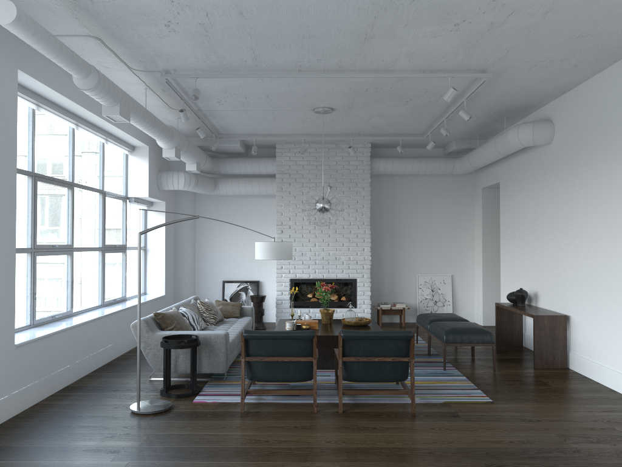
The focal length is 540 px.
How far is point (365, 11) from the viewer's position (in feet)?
13.6

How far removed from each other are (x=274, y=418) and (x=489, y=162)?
18.0ft

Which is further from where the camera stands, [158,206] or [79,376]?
[158,206]

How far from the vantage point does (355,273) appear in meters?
9.40

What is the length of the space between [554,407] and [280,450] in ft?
8.39

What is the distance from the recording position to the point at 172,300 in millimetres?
9610

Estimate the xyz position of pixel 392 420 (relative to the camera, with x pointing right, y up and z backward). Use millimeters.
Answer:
(667, -1525, -4399)

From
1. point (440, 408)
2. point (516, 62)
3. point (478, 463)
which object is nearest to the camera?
point (478, 463)

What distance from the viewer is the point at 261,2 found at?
399cm

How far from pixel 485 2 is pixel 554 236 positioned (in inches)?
143

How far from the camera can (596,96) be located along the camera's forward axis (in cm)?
567

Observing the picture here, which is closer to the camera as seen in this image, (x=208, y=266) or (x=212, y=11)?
(x=212, y=11)

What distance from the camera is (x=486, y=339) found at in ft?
20.0

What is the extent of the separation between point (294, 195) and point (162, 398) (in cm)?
505

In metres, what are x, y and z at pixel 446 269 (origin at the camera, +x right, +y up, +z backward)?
(2.50, -0.66, -9.97)

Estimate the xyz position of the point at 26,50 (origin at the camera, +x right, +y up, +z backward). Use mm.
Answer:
(-2498, 1602, -4728)

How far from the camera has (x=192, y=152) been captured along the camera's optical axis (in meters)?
7.88

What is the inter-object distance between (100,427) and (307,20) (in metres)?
3.61

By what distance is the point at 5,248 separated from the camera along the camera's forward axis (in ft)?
14.4

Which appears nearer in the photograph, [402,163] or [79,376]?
[79,376]

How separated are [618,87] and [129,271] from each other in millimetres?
33706

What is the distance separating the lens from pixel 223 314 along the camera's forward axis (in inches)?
299

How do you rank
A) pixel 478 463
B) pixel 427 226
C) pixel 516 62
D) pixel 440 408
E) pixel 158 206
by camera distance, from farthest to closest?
pixel 427 226 → pixel 158 206 → pixel 516 62 → pixel 440 408 → pixel 478 463
